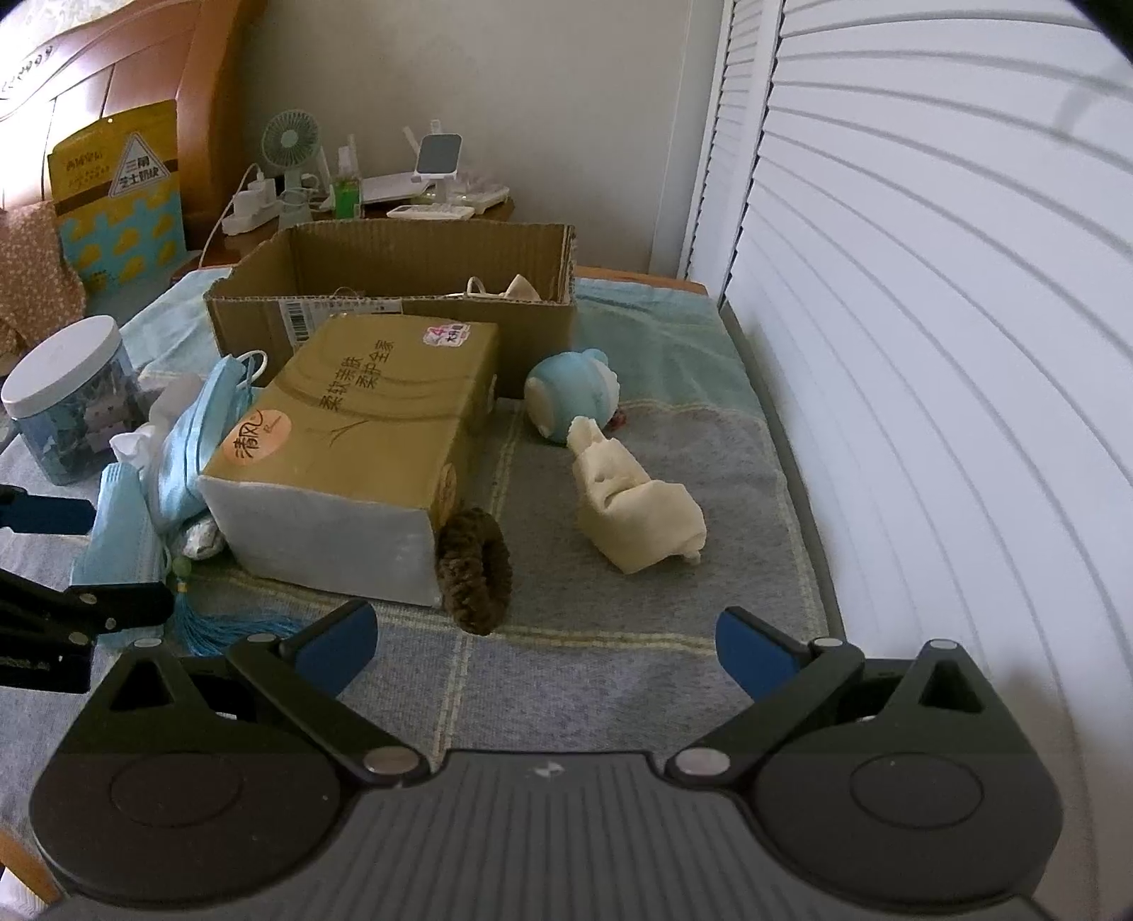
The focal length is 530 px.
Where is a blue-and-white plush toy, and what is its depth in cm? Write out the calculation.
Pixel: (568, 385)
Edge pixels: (527, 413), (615, 374)
Size in the image = √((615 - 527)² + (413 - 374)²) = 96 px
True size ≈ 5.0 cm
Depth = focal length × true size / size in the image = 530 × 5.0 / 96 = 27.6 cm
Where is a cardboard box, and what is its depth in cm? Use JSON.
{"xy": [316, 270], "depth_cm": 37.3}
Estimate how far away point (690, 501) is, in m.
0.209
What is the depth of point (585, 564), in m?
0.223
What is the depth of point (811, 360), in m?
0.287
